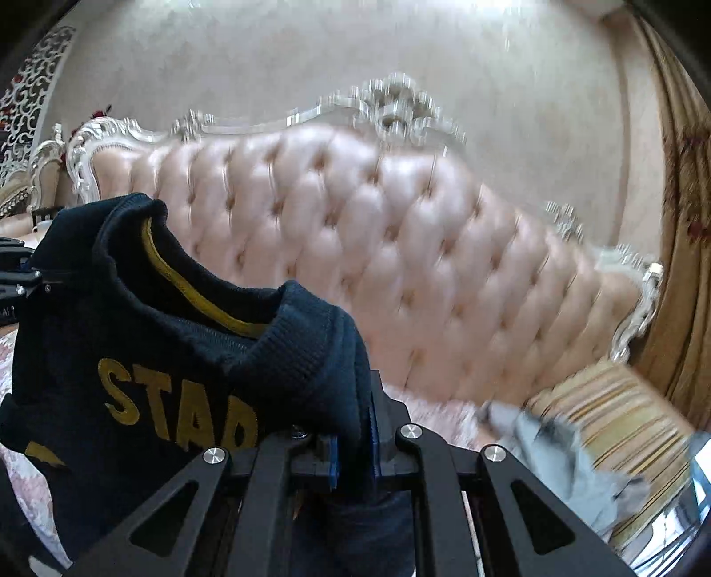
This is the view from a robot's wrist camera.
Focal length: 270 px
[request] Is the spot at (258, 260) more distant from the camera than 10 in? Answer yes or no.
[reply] yes
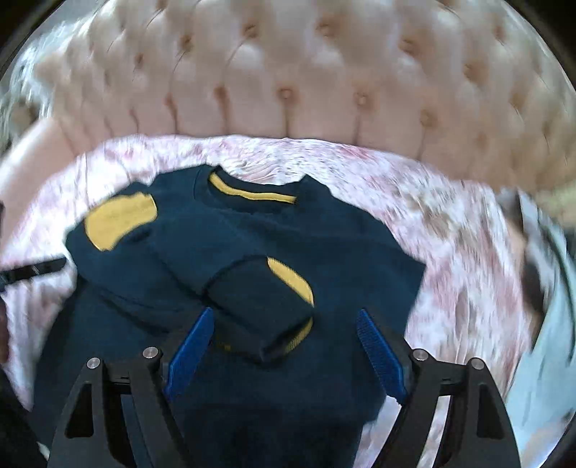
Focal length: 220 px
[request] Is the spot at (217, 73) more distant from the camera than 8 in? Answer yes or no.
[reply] yes
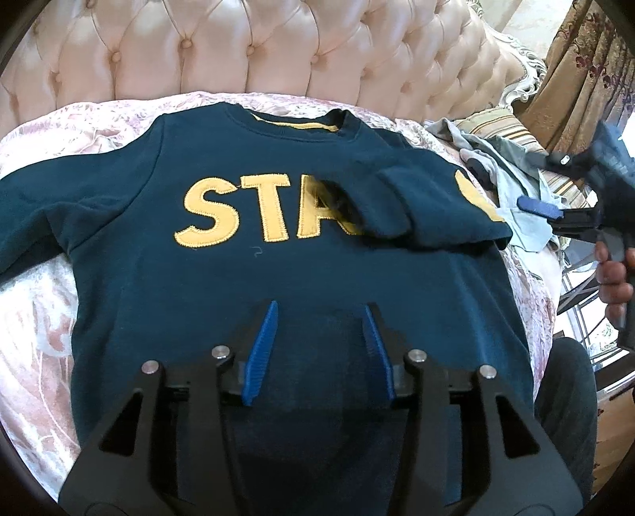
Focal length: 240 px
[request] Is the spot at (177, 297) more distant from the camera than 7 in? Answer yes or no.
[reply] no
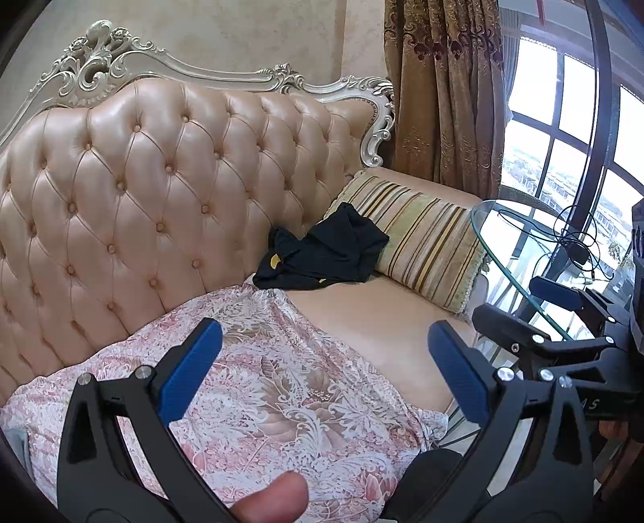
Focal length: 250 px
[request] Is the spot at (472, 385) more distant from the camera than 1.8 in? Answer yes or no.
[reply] yes
